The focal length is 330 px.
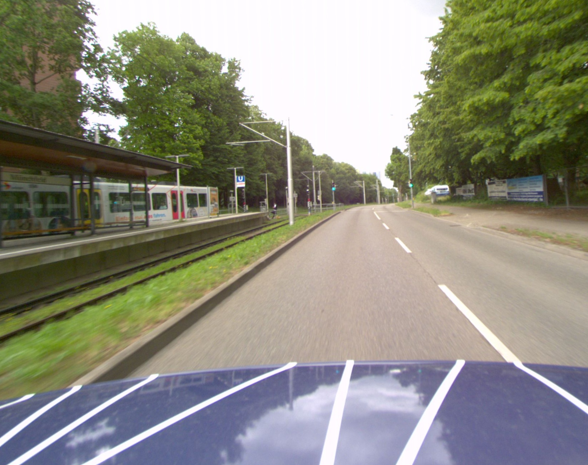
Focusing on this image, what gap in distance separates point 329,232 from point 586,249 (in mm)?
9644

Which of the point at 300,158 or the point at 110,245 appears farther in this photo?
the point at 300,158

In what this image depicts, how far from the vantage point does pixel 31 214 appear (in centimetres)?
1589

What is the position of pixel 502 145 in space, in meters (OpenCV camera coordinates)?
(7.54, -3.09, 10.43)

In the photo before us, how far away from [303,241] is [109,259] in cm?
673

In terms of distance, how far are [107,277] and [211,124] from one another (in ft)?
100

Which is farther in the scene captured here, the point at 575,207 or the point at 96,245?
the point at 575,207

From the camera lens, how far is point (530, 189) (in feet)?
59.7

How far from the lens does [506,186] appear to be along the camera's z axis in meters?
21.7

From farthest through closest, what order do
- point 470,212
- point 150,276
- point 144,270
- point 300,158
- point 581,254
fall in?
1. point 300,158
2. point 470,212
3. point 144,270
4. point 150,276
5. point 581,254

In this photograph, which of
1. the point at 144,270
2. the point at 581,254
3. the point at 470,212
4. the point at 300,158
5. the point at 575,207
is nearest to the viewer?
the point at 581,254

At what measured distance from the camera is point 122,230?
18139 mm

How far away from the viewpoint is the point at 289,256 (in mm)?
9536

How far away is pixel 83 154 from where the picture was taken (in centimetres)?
1242

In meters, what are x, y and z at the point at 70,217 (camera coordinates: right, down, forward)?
(-10.20, -0.85, 17.50)

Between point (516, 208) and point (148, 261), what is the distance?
66.3ft

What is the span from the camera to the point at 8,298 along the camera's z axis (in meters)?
9.60

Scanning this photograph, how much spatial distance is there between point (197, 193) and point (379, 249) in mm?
21009

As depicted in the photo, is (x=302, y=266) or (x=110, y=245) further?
(x=110, y=245)

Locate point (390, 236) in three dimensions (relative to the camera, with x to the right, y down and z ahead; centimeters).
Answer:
(388, 16, 1249)

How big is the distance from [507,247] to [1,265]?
12.7 meters

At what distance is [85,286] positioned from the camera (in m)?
10.9

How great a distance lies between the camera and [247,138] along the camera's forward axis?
157ft
